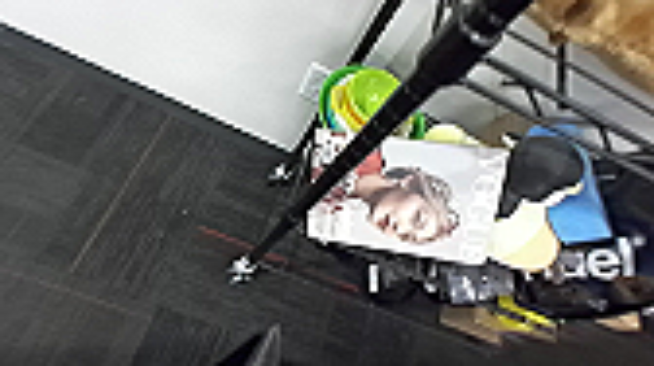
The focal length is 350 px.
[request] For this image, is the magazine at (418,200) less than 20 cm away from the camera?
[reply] No.
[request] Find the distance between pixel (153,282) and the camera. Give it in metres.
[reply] That's 1.005 m.
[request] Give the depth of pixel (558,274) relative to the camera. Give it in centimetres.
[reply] The camera is 59.7 cm from pixel (558,274).
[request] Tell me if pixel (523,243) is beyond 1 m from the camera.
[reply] No.
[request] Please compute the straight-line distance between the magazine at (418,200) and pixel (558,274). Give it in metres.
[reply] Just about 0.314 m.
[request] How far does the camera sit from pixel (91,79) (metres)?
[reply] Close to 1.126 m.
